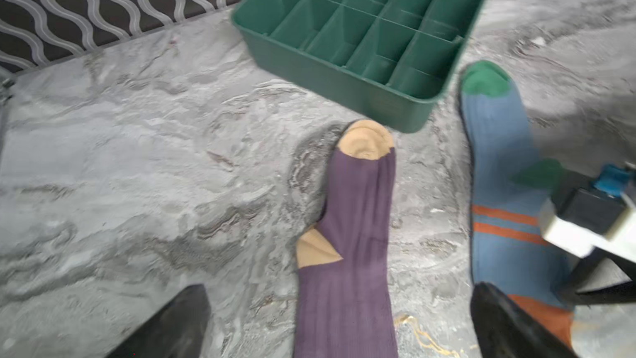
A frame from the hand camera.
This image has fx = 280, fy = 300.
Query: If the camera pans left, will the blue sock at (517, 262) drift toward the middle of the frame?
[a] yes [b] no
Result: b
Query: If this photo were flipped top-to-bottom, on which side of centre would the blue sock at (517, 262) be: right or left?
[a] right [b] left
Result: a
